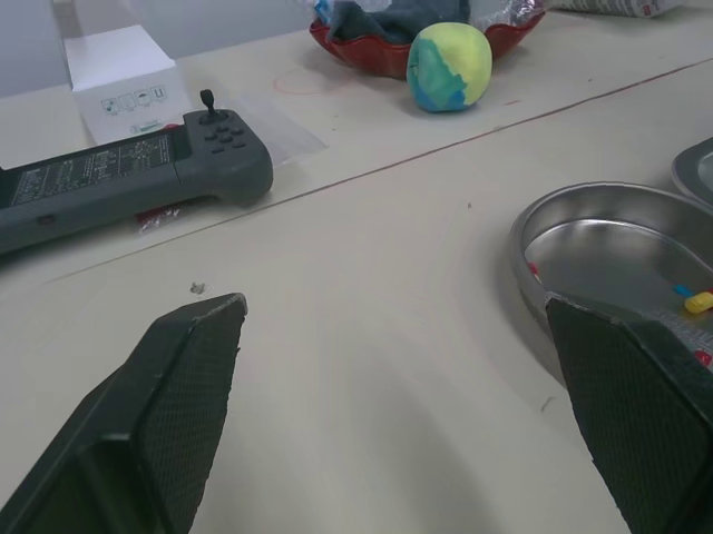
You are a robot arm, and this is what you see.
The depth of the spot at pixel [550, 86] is 40 centimetres.
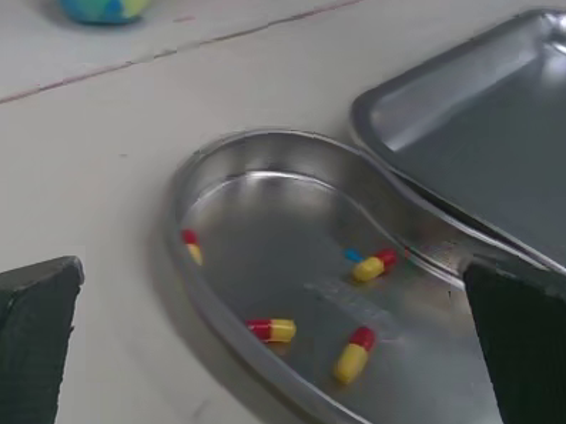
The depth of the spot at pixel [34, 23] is 34 centimetres.
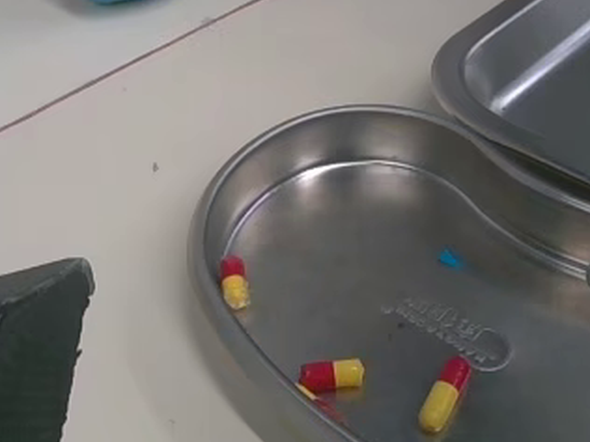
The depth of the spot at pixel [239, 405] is 21 centimetres.
